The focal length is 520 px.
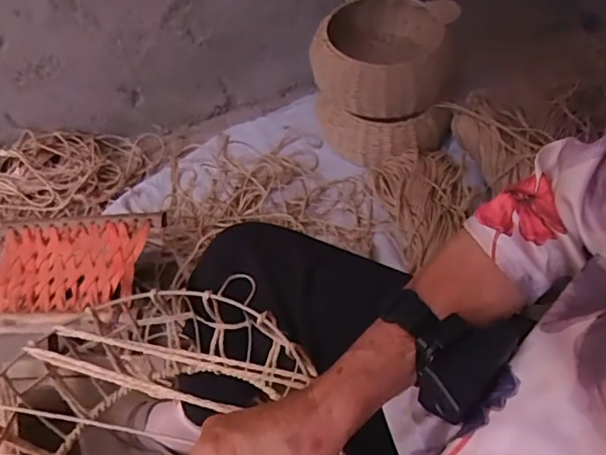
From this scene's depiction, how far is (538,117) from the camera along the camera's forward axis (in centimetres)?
120.6

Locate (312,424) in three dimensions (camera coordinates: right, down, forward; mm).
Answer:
(6, 116, 310)

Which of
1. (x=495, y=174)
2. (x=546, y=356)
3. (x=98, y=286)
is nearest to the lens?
(x=546, y=356)

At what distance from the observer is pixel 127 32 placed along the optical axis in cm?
115.1

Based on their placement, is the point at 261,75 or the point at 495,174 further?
the point at 261,75

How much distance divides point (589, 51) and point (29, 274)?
143.7 centimetres

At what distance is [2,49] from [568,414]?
1198 millimetres

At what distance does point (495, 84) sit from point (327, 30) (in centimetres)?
43.9

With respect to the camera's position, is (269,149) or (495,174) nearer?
(495,174)

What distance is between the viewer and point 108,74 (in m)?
1.217

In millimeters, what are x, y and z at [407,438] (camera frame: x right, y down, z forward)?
(80, 160, 396)

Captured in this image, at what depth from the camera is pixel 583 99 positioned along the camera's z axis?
48.89 inches

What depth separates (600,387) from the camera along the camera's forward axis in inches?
9.92

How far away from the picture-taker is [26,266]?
0.917m

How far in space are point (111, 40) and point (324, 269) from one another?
3.035ft

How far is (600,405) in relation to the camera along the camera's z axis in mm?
254

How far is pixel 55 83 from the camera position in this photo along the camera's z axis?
3.884ft

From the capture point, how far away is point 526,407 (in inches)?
11.44

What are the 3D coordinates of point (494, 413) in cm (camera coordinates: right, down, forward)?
(11.0, 10.6, 29.7)

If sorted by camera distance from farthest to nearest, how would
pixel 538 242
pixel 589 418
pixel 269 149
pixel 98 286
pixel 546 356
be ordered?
1. pixel 269 149
2. pixel 98 286
3. pixel 538 242
4. pixel 546 356
5. pixel 589 418

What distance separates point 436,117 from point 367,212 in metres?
0.280

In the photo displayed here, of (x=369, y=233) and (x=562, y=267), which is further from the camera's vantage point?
(x=369, y=233)

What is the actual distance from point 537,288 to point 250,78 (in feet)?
3.768
